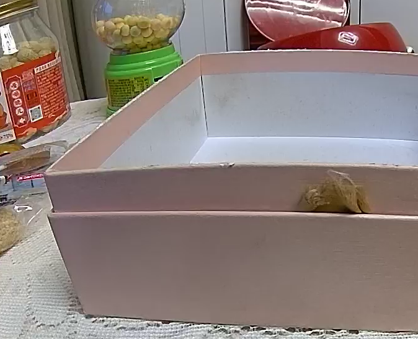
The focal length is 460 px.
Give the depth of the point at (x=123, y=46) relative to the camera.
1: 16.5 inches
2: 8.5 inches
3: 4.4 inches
1
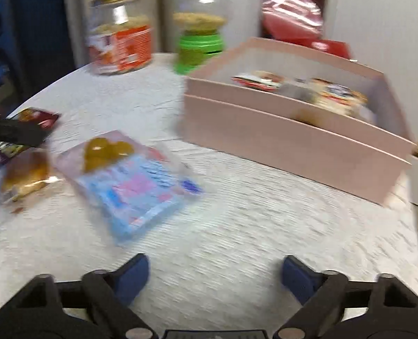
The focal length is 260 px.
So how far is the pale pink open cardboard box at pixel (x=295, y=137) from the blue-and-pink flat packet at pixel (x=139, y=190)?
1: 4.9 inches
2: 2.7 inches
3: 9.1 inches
1
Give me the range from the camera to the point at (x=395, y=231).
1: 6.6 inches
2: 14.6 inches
1
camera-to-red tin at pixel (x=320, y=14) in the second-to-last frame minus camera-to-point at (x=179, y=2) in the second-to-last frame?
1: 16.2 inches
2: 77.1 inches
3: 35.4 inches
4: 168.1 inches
1
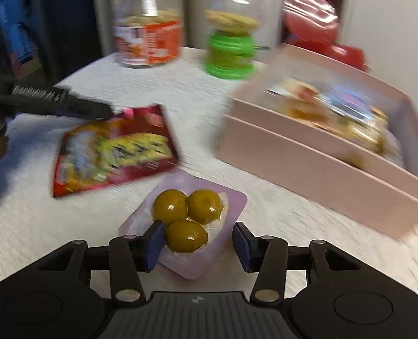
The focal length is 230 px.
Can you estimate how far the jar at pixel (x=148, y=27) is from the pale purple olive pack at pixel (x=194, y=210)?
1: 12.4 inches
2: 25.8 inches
1
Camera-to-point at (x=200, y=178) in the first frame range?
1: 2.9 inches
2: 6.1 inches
2
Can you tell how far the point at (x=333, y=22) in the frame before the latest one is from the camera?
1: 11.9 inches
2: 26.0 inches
2
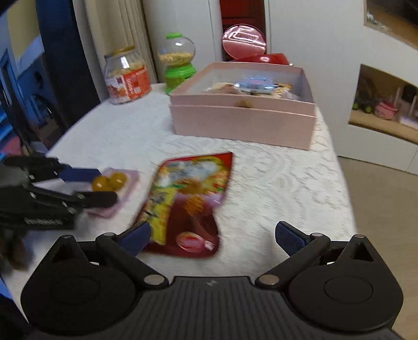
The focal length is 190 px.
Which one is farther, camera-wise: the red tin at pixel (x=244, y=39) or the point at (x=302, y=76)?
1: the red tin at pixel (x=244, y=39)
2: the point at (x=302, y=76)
1
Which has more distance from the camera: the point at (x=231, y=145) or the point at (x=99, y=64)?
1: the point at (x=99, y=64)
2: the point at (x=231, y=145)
1
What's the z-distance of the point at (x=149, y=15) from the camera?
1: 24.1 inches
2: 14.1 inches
1
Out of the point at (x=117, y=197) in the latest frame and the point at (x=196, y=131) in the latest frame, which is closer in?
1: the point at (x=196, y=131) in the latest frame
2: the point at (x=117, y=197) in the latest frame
2
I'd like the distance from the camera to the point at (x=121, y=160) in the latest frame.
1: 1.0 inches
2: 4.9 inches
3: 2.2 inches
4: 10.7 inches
4
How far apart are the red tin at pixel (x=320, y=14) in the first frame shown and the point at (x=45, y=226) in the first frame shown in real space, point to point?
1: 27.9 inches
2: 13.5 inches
1
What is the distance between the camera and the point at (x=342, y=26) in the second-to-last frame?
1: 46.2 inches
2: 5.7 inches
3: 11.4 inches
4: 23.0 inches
4
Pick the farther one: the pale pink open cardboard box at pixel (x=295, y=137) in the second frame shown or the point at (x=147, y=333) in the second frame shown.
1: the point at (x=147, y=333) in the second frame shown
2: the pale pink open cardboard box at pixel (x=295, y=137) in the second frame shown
2
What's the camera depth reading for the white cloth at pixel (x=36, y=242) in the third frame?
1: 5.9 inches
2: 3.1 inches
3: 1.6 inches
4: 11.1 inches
1
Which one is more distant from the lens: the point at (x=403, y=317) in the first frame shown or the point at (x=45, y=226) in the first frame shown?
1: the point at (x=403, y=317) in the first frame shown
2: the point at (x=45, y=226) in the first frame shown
2
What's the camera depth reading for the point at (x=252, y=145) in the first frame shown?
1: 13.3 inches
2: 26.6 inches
1
